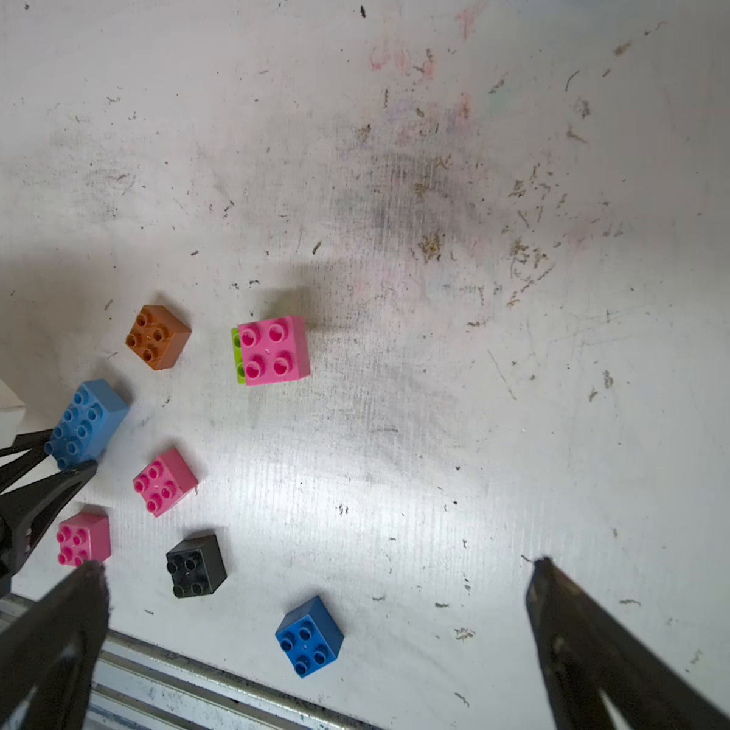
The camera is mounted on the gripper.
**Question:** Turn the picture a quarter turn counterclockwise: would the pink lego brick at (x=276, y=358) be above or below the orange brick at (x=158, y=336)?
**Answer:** above

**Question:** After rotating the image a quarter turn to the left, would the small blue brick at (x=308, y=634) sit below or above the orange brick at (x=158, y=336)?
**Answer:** above

